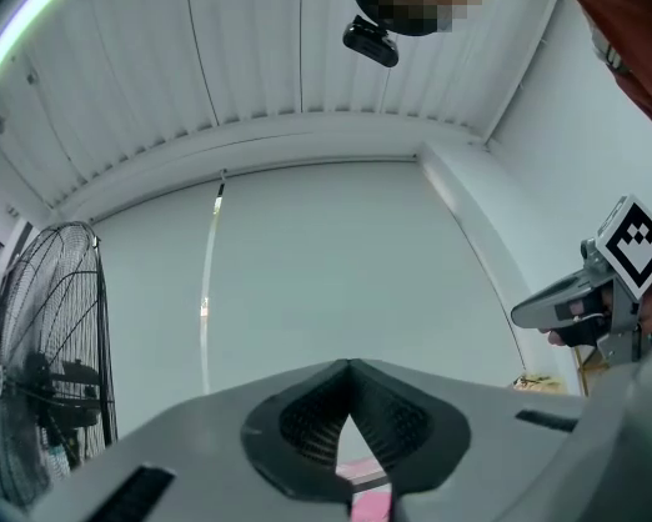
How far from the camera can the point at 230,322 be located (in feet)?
2.932

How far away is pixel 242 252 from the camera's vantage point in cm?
109.1

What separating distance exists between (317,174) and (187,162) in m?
1.115

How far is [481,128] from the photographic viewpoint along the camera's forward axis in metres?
1.527

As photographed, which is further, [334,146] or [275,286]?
[334,146]

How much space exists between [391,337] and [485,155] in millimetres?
2199

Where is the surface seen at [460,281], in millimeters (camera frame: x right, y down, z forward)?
(832, 125, 1000)

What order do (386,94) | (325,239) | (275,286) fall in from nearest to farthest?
1. (275,286)
2. (325,239)
3. (386,94)

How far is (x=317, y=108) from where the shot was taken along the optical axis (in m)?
1.423

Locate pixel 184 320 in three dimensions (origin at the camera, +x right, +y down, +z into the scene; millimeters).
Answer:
(-787, 318, 895)

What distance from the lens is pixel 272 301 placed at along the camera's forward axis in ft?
3.113

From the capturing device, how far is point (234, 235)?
3.795 feet

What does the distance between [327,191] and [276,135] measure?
670 mm

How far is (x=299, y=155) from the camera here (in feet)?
4.943

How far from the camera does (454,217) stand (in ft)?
4.148

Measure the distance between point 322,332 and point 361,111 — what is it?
187.9 centimetres

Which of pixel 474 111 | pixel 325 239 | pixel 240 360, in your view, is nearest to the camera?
pixel 240 360

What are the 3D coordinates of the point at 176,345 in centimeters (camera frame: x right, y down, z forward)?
(-80.8, 44.0, 82.8)

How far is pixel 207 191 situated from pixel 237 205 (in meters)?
0.376

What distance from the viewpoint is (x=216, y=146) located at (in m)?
1.337

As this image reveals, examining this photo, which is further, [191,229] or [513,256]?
[191,229]

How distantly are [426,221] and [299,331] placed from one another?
1115 mm

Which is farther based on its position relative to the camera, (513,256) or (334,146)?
(334,146)
